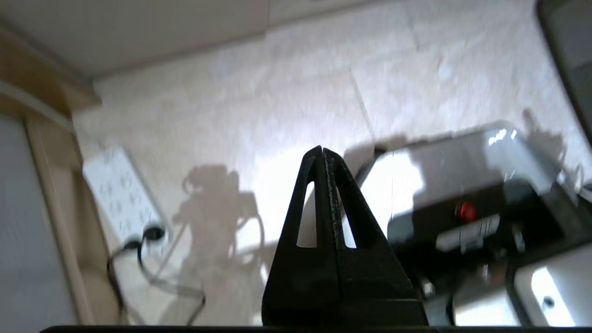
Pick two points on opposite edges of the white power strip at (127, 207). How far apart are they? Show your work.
True size ≈ 22.7 cm
Edge pixels: (98, 155), (152, 250)
Apparent size = √((152 - 98)² + (250 - 155)²) = 109 px
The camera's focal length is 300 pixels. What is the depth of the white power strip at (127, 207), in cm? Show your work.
Distance = focal length × true size / apparent size = 300 × 22.7 / 109 = 62.5 cm
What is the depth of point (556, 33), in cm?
76.9
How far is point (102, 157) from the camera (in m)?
0.615
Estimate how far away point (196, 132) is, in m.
0.678
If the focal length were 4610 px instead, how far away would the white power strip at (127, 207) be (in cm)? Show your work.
Distance = focal length × true size / apparent size = 4610 × 22.7 / 109 = 960.1 cm
